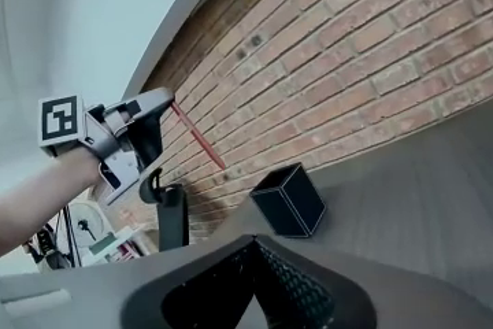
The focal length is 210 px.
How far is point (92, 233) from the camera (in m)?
2.668
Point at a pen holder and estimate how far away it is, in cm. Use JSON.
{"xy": [288, 200], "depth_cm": 34.8}
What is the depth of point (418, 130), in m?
0.446
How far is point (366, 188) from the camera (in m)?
0.390
